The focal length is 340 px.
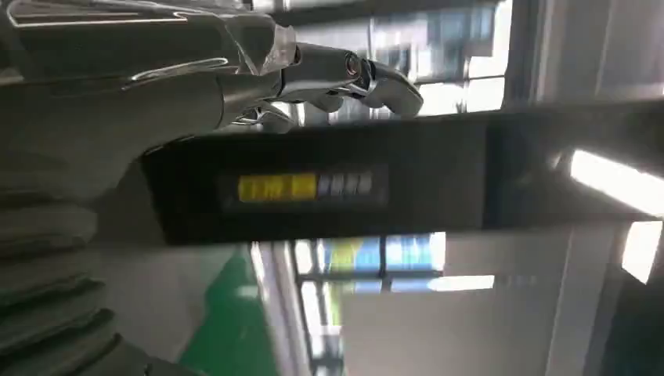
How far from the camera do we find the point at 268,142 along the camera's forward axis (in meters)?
0.383
